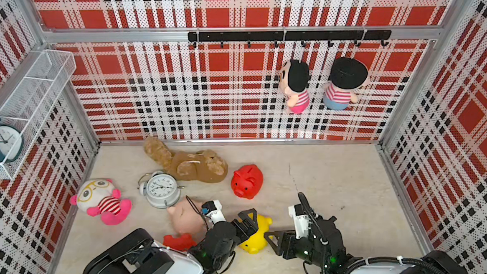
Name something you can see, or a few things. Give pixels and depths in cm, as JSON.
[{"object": "white wire shelf basket", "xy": [32, 102], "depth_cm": 82.1}, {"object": "pink owl plush toy", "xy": [98, 195], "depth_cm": 99.1}, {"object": "brown plush dog", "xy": [203, 166], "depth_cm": 104.0}, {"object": "black hook rail", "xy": [357, 35], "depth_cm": 89.7}, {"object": "doll with pink shirt", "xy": [294, 74], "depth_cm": 98.8}, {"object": "doll with blue pants", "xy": [347, 74], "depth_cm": 94.1}]
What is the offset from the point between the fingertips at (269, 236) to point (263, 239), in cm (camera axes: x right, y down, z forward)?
-1.9, 0.7, -1.7
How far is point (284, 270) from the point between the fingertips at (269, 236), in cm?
11.4
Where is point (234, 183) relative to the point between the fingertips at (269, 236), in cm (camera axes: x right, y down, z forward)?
-9.9, -14.9, 12.8
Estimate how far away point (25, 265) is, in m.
0.860
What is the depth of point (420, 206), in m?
1.065
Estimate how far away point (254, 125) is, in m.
1.265
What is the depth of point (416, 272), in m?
0.485
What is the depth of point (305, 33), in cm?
89.5
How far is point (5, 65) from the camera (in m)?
0.785
